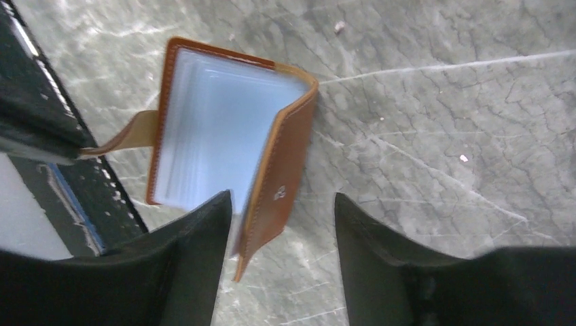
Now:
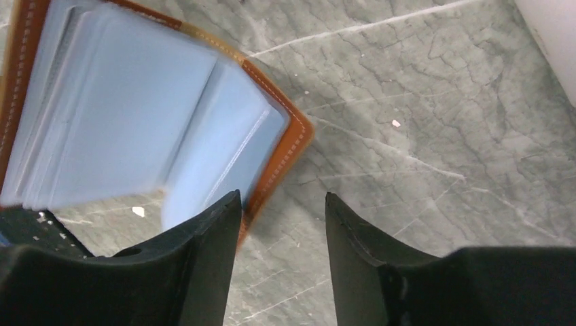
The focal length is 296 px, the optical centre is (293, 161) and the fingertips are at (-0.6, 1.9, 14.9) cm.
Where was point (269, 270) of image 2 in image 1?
[313, 280]
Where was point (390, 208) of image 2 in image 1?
[445, 238]
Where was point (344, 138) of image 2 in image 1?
[410, 165]
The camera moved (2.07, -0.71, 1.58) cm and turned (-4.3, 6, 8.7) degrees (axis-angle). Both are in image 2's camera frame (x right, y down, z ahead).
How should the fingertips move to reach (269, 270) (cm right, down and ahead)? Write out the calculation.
In image 1: (313, 280)
Lens distortion: small
Corrected for the turn = (313, 280) rotated by (4.3, -6, -8.7) degrees = (298, 253)
Disparity in x = 298 - 269 = 29 px
Pixels from centre = 298 - 293 = 5 px
Depth = (focal length * move right - pixels from centre * move ahead) / disparity = (296 * 2.07 - 5 * 1.58) / 29 = (612.72 - 7.9) / 29 = 604.82 / 29 = 20.9 cm
Right of the camera = (x - centre x) * depth / focal length = (269 - 293) * 20.9 / 296 = -1.7 cm
Down from the camera = (y - centre y) * depth / focal length = (270 - 161) * 20.9 / 296 = 7.7 cm
Offset = (right, down, depth) - fingertips = (-1.7, 7.7, 20.9) - (-0.6, 1.9, 14.9) = (-1.1, 5.8, 6.0) cm
Between the fingers? no
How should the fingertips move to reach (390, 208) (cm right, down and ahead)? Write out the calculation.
In image 1: (445, 238)
Lens distortion: small
Corrected for the turn = (445, 238) rotated by (4.3, -6, -8.7) degrees = (414, 192)
Disparity in x = 414 - 390 = 24 px
Pixels from centre = 414 - 293 = 121 px
Depth = (focal length * move right - pixels from centre * move ahead) / disparity = (296 * 2.07 - 121 * 1.58) / 24 = (612.72 - 191.18) / 24 = 421.54 / 24 = 17.6 cm
Right of the camera = (x - centre x) * depth / focal length = (390 - 293) * 17.6 / 296 = 5.8 cm
Down from the camera = (y - centre y) * depth / focal length = (208 - 161) * 17.6 / 296 = 2.8 cm
Offset = (right, down, depth) - fingertips = (5.8, 2.8, 17.6) - (-0.6, 1.9, 14.9) = (6.4, 0.9, 2.7) cm
Between the fingers? no
